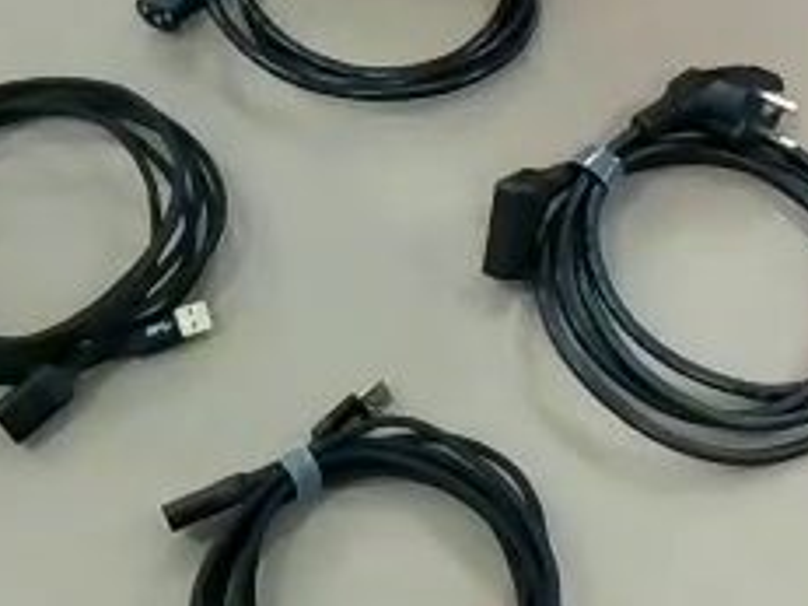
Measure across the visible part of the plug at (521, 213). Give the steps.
Physical size ≈ 4.6 cm
Edges: (497, 277), (539, 169)
Size in pixels = √((539 − 497)² + (277 − 169)²) = 116 px
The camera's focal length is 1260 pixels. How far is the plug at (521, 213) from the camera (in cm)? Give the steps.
Distance from the camera = focal length × physical size / size in pixels = 1260 × 4.6 / 116 = 50.0 cm
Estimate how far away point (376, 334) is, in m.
0.496
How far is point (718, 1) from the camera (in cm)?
56.3
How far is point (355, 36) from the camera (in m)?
0.563
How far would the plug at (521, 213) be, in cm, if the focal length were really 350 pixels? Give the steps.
Distance from the camera = focal length × physical size / size in pixels = 350 × 4.6 / 116 = 13.9 cm
